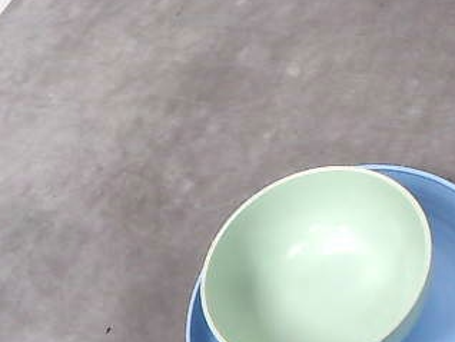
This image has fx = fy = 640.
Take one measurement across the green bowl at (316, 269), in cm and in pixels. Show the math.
Physical span ≈ 13.1 cm
Opposite edges: (203, 269), (428, 269)
Span in pixels = 428 - 203 = 225 px
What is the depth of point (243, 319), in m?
0.395
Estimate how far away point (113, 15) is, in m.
0.735
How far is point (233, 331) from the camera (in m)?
0.379
